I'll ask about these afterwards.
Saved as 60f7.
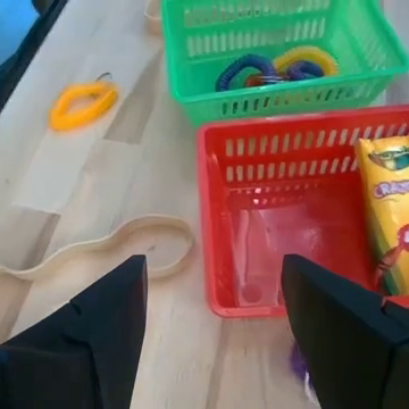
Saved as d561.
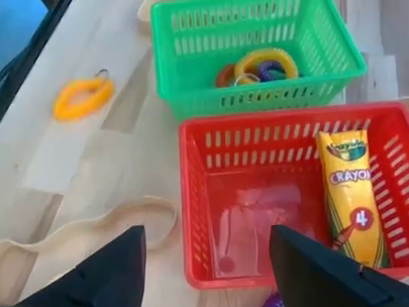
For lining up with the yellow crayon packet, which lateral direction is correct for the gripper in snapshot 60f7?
right

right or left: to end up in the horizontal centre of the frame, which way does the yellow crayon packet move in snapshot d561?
left

